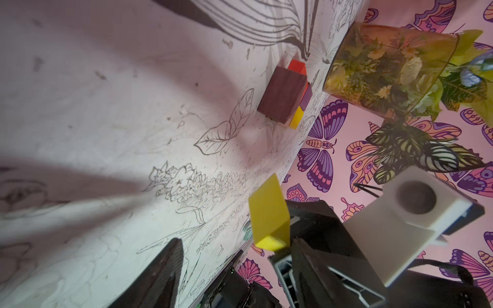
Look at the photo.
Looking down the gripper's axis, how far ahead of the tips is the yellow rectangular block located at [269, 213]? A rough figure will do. Roughly 1cm.
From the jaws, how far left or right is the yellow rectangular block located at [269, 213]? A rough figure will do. Right by 2cm.
